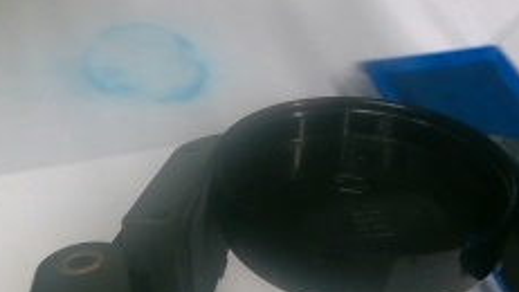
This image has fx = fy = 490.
Query: Can you estimate how wide the round blue imprint at (x=142, y=64) actually is (millimeters)? A rough figure will do. Format: JSON
Result: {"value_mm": 48}
Query: At what distance from the camera does the round blue imprint at (x=142, y=64) appear (millimeters)? A rough figure will do. Format: JSON
Result: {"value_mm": 202}
